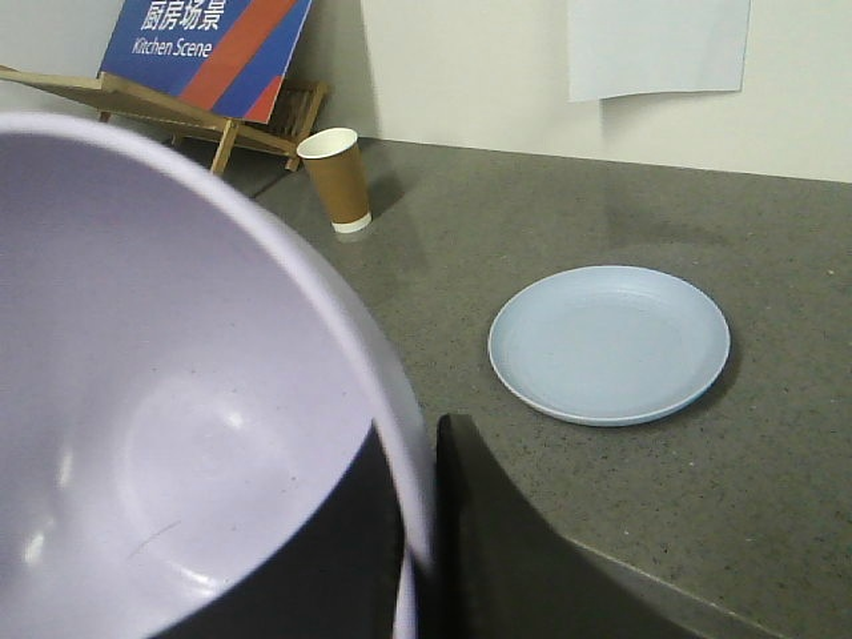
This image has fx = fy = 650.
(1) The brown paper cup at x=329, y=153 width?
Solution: The width of the brown paper cup at x=329, y=153 is 7.2 cm.
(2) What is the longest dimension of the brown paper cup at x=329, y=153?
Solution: The estimate for the length of the brown paper cup at x=329, y=153 is 14.8 cm.
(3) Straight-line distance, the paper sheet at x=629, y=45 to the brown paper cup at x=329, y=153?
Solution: Taking depth into account, the paper sheet at x=629, y=45 and the brown paper cup at x=329, y=153 are 43.3 cm apart.
